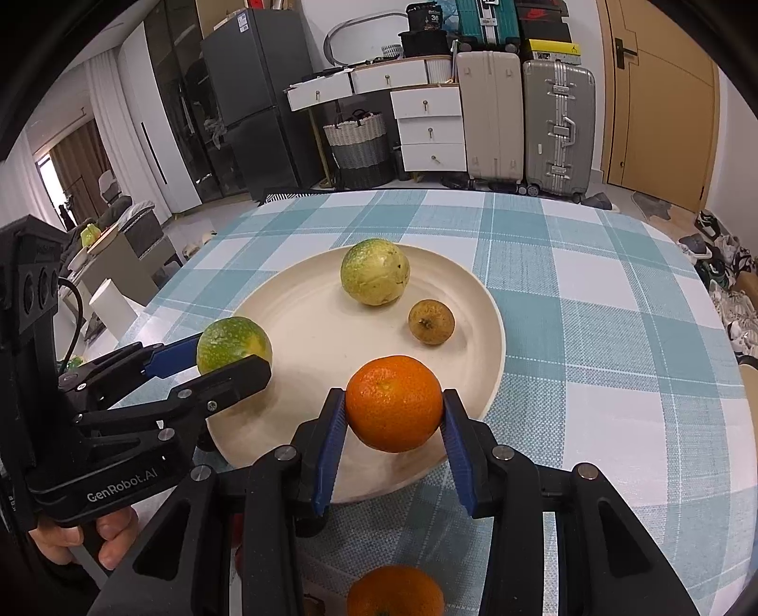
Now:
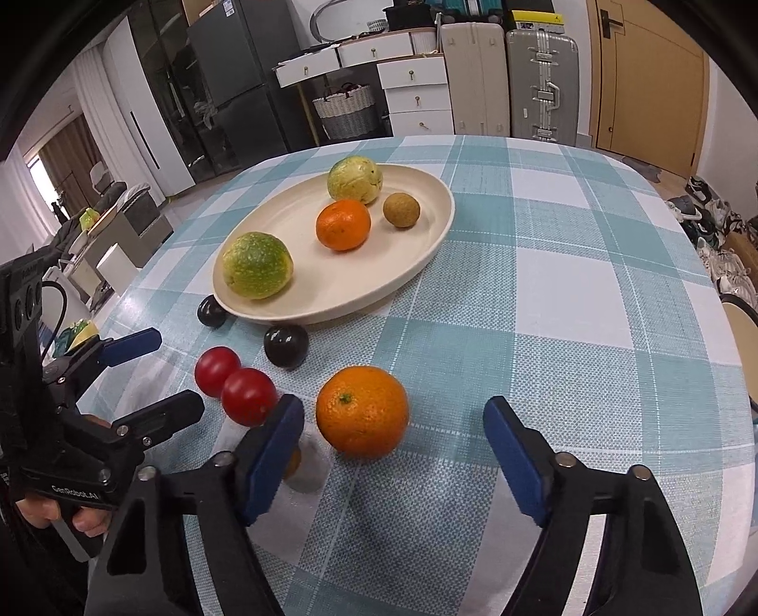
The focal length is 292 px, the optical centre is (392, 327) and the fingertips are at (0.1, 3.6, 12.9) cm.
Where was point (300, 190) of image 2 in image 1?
[306, 269]
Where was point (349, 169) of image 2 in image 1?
[370, 263]
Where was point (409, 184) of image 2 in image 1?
[438, 276]
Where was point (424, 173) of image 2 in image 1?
[458, 266]
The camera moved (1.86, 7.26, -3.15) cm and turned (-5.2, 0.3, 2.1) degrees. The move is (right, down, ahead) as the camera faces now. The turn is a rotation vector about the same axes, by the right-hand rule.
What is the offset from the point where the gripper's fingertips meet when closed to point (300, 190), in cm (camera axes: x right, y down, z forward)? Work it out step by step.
Match in image 1: (306, 269)
Lens distortion: too large to triangulate
Depth ≈ 27.9 cm
Right of the camera ≈ -10.0 cm
Down from the camera ≈ -14.9 cm
Offset = (right, down, depth) − fingertips = (-10.0, -14.9, 27.9) − (0.1, 3.6, 12.9) = (-10.1, -18.5, 15.0) cm
Between the fingers? no
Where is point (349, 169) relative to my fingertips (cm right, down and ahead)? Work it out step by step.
Match in image 1: (370, 263)
Lens distortion: too large to triangulate
Depth ≈ 21.8 cm
Right of the camera ≈ -3.6 cm
Down from the camera ≈ -13.4 cm
Offset = (right, down, depth) − fingertips = (-3.6, -13.4, 21.8) − (0.1, 3.6, 12.9) = (-3.7, -17.0, 8.9) cm
Between the fingers? no
